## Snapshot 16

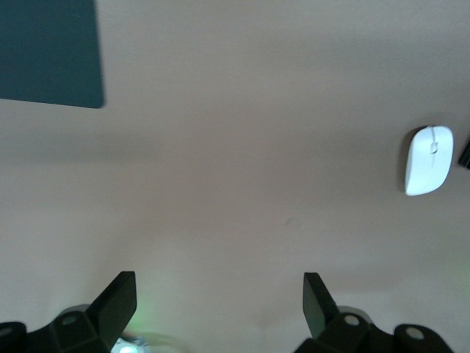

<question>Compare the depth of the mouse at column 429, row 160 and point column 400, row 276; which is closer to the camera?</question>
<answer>The mouse at column 429, row 160.</answer>
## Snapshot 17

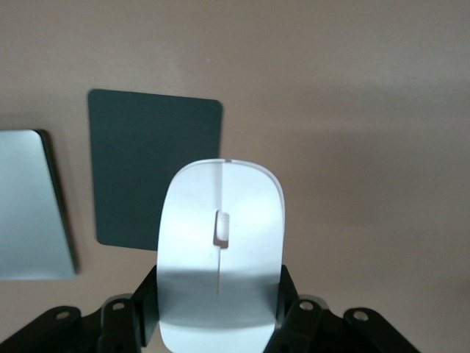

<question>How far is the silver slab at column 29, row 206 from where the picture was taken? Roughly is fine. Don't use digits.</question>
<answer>Thirty-seven centimetres.</answer>
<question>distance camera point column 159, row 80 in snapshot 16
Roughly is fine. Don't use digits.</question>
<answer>Thirty-five centimetres.</answer>
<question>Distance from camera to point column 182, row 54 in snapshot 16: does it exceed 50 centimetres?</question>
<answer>No.</answer>
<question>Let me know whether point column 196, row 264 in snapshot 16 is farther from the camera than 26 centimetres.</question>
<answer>Yes.</answer>
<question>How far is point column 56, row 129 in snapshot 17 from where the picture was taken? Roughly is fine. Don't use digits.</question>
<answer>Thirty-five centimetres.</answer>
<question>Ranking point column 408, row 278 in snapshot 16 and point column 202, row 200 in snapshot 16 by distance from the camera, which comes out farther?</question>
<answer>Point column 408, row 278 in snapshot 16.</answer>
